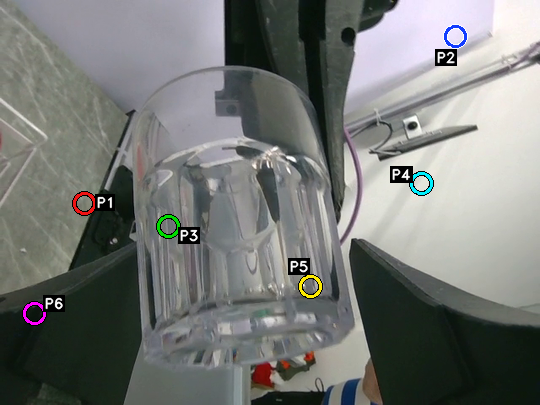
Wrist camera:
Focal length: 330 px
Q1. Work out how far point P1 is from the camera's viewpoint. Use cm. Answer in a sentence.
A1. Point P1 sits about 59.9 centimeters away.

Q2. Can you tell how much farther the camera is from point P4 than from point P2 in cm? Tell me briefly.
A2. Looks like 40.7 centimeters.

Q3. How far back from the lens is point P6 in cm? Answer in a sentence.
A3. Its depth is about 6.8 centimeters.

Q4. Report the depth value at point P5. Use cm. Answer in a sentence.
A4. I'd estimate 8.9 centimeters.

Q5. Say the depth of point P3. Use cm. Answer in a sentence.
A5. It's roughly 9.7 centimeters from the lens.

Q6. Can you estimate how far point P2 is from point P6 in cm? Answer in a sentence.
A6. My estimate is 98.4 centimeters.

